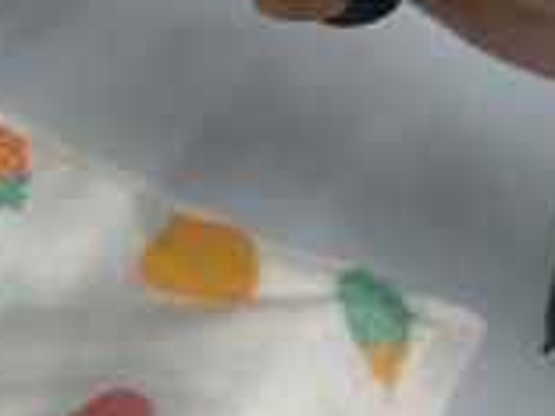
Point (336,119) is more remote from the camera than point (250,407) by 72 mm.
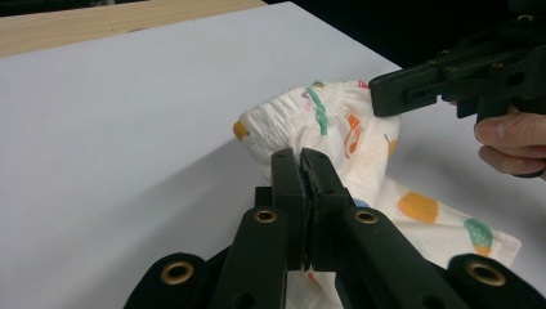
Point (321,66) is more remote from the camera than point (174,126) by 125 mm.
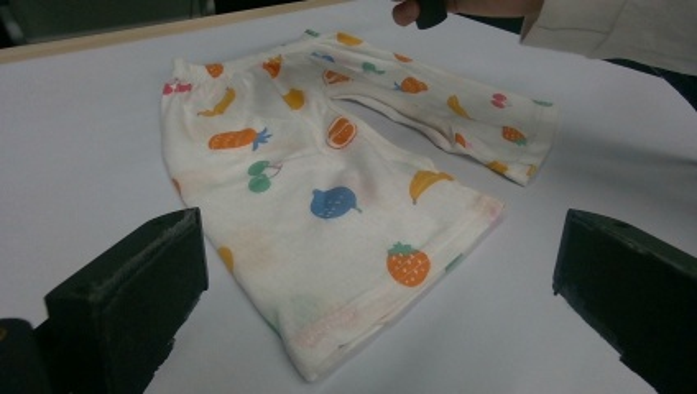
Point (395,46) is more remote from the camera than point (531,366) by 280 mm.
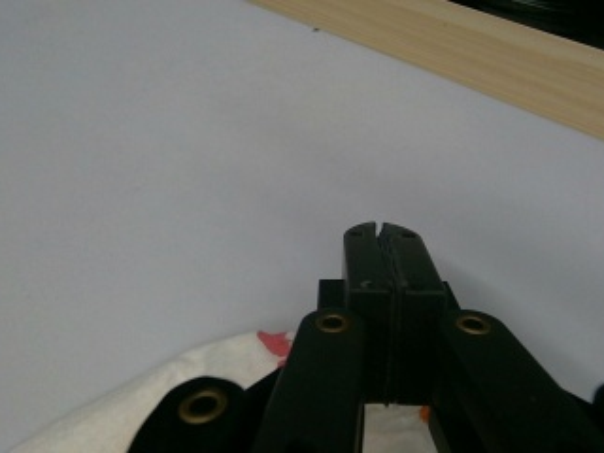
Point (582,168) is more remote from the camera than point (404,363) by 77 mm.
